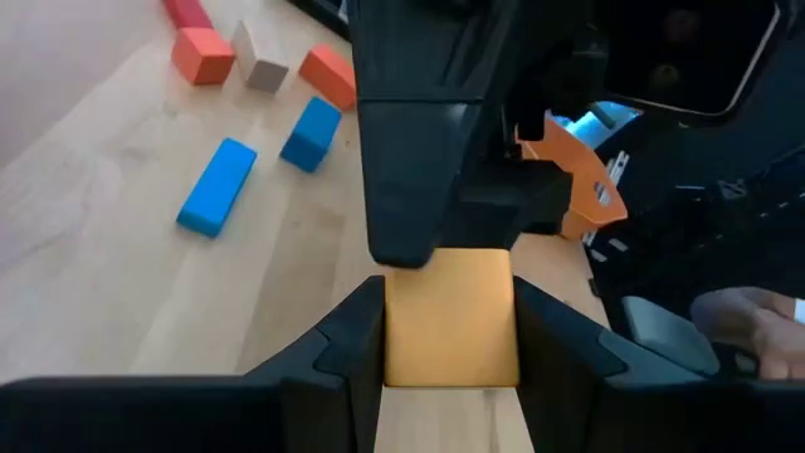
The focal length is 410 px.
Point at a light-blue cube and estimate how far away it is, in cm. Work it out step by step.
Position in the image: (210, 200)
Edge pixels: (201, 179), (235, 196)
Size in pixels = sqrt((235 - 201)**2 + (196 - 179)**2) = 38 px
Real size ~ 2.3 cm
Depth = focal length * real size / size in pixels = 410 * 2.3 / 38 = 24.8 cm
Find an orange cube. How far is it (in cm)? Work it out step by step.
Position in the image: (203, 55)
Edge pixels: (172, 56), (233, 56)
Size in pixels = 233 - 172 = 61 px
Real size ~ 4.6 cm
Depth = focal length * real size / size in pixels = 410 * 4.6 / 61 = 30.9 cm
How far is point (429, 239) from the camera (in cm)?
8.3
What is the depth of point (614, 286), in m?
0.83
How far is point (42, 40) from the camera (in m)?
0.26
